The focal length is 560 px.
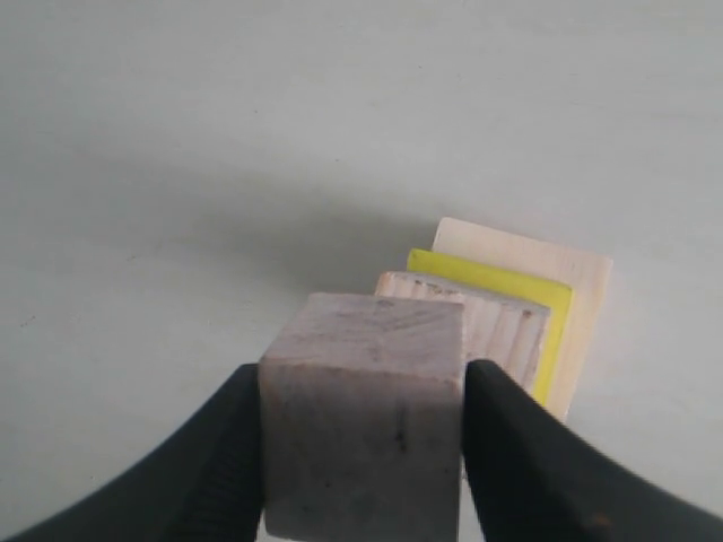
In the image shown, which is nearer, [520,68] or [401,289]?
[401,289]

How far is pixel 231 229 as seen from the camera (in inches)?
16.02

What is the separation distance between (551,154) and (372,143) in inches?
4.47

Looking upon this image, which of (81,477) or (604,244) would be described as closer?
(604,244)

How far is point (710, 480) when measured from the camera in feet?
0.969

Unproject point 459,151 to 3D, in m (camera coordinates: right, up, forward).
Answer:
(0.062, 0.061, 0.350)

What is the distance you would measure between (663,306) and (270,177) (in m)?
0.260

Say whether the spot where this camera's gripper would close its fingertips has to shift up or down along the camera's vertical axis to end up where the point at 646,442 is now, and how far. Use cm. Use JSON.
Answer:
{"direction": "down", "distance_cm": 7.2}

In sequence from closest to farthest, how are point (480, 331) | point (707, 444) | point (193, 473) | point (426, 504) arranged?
point (193, 473) → point (426, 504) → point (480, 331) → point (707, 444)

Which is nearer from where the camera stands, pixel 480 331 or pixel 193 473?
pixel 193 473

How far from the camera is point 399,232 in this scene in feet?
1.186

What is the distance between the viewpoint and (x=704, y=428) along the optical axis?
29.7cm

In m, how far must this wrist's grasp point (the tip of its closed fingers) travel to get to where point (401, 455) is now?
0.021

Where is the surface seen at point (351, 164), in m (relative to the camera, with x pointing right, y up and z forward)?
(-0.005, 0.058, 0.376)

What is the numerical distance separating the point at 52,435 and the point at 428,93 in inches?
15.78

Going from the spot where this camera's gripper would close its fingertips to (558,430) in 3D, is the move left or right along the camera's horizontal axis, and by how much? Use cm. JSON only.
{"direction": "right", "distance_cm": 2.9}

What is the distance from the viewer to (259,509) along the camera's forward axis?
10.8 centimetres

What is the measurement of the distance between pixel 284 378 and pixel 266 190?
12.15 inches

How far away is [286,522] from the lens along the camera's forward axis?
0.108 metres

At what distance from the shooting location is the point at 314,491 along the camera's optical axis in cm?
10.5

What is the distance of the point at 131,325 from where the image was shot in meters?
0.435

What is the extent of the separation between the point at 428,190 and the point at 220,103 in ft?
0.570

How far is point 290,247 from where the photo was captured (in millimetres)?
389

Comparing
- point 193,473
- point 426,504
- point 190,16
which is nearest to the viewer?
point 193,473

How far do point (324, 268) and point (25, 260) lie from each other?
27.8 cm

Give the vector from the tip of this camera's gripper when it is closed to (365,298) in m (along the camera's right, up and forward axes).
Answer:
(0.000, 0.022, 0.012)

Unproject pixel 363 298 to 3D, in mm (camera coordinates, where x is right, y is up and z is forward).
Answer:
(1, -12, 132)
